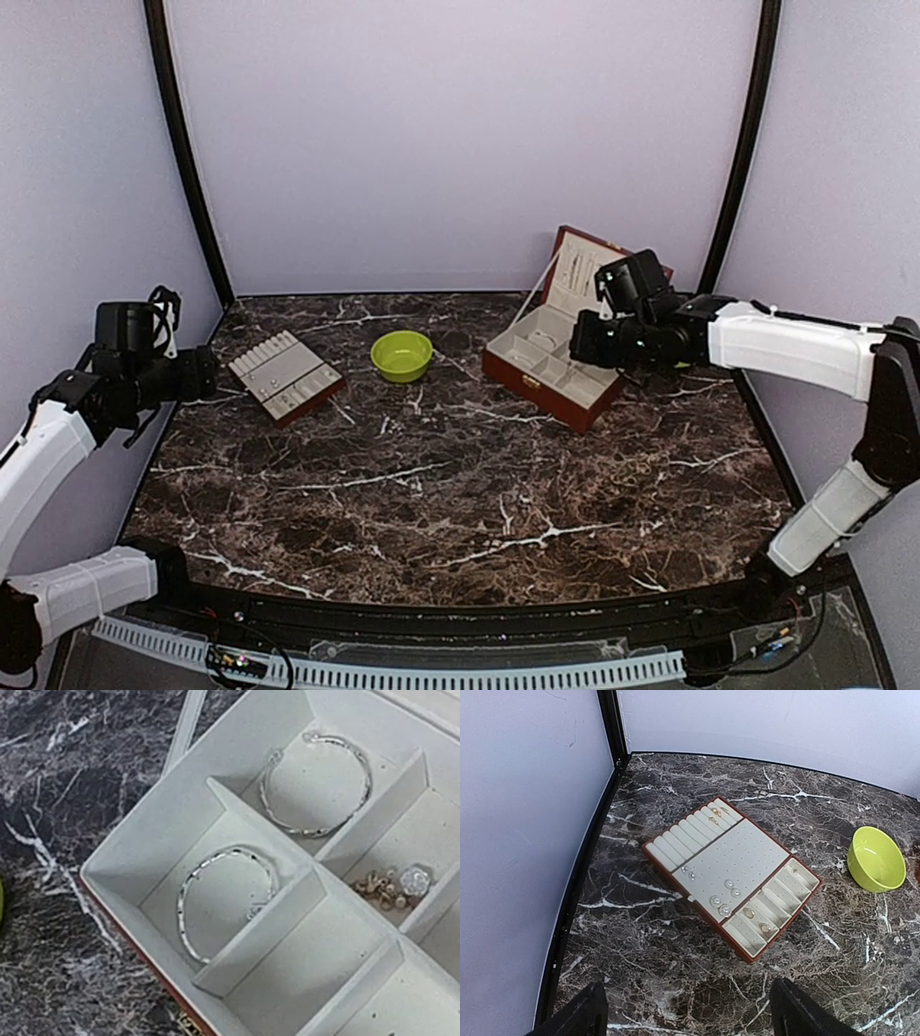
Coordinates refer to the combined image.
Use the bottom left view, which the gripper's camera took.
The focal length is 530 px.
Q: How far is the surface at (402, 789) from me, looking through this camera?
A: approximately 0.254 meters
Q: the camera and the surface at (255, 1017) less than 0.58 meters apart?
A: yes
